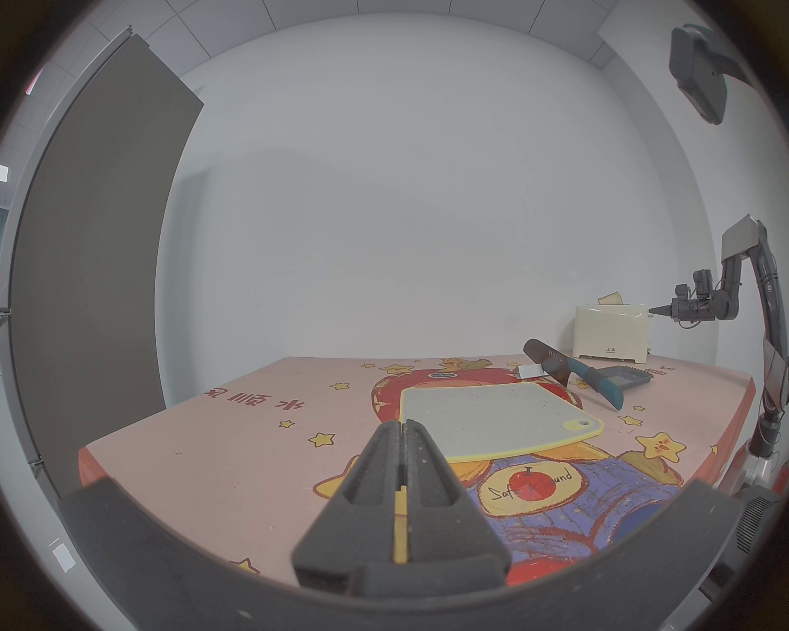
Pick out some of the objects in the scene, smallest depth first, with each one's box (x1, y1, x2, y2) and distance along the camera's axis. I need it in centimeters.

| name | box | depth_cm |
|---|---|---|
| white cutting board | [400, 382, 603, 462] | 24.4 |
| black handled tool | [523, 339, 624, 410] | 33.6 |

